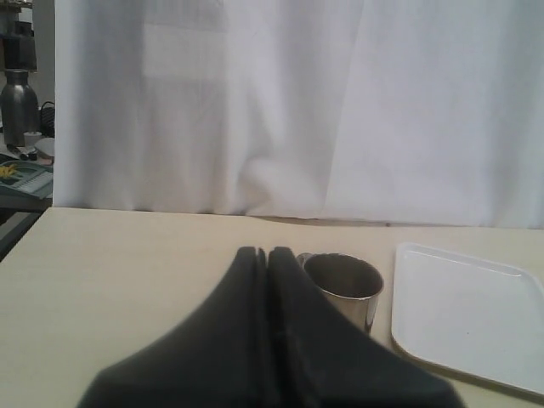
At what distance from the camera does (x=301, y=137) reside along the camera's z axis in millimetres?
661

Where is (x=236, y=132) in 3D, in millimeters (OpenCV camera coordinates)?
(-52, -81, 647)

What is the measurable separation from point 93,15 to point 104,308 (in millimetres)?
387

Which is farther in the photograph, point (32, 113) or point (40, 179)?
point (32, 113)

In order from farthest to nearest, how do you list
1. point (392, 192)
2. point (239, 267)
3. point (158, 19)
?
point (392, 192) > point (158, 19) > point (239, 267)

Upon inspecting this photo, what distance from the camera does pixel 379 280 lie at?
1.393 ft

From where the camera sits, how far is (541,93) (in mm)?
693

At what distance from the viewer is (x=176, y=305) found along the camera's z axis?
1.567ft

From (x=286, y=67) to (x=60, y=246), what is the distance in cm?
40.5

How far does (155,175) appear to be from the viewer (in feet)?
2.191

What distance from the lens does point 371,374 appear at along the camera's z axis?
0.190 ft

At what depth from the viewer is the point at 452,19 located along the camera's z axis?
2.093 feet

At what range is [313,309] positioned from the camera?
0.268ft

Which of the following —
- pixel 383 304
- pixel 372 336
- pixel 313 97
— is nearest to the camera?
pixel 372 336

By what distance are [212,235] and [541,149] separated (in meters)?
0.581

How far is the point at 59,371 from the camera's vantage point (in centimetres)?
37.8

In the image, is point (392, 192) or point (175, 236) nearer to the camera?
point (175, 236)

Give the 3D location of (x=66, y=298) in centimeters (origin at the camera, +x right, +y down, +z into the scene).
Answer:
(-22.7, 12.7, 47.1)

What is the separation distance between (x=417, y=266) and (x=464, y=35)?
360mm

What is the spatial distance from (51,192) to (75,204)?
77mm

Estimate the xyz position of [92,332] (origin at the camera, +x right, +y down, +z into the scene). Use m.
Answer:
(-0.179, 0.149, 0.426)

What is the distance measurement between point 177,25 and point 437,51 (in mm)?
393

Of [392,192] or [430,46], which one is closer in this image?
[430,46]
